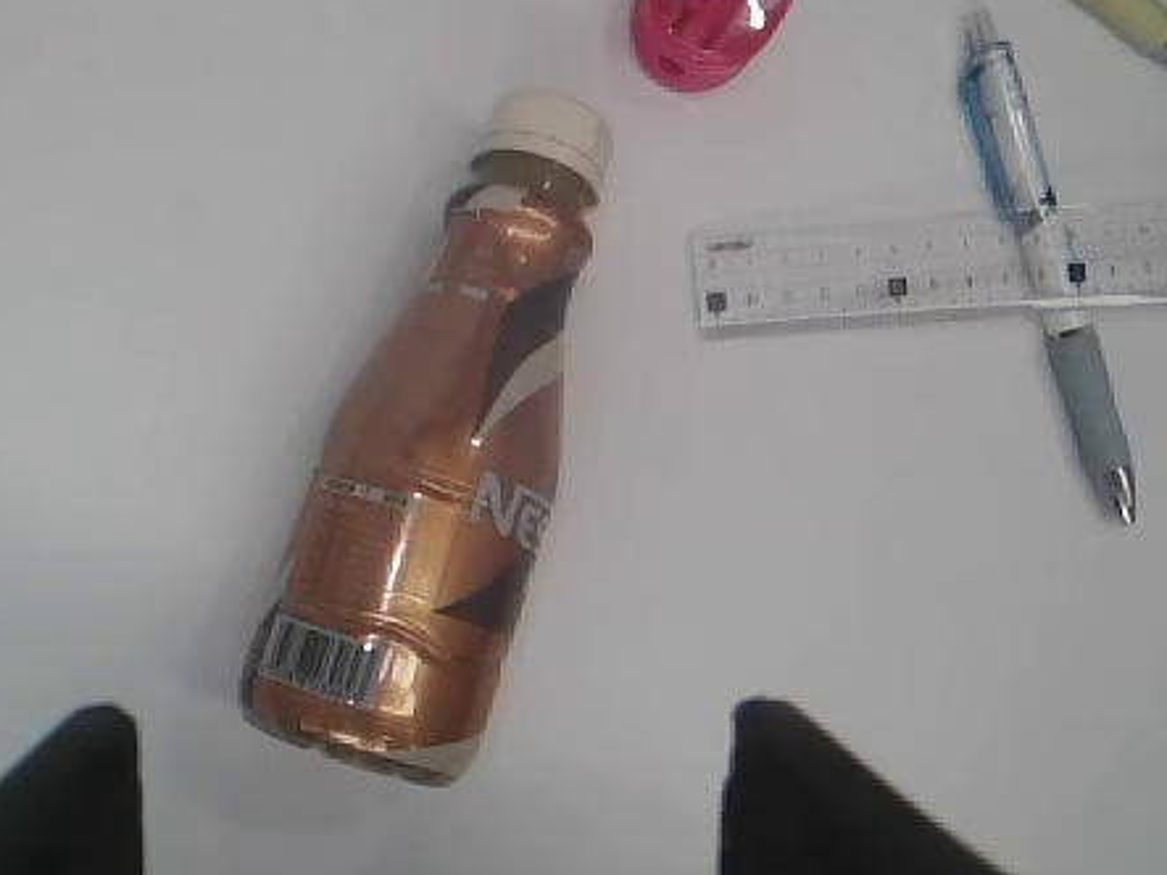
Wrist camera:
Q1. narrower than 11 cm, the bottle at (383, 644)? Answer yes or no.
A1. yes

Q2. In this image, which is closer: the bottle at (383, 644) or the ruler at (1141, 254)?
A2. the bottle

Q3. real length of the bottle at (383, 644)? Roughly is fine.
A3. roughly 6 in

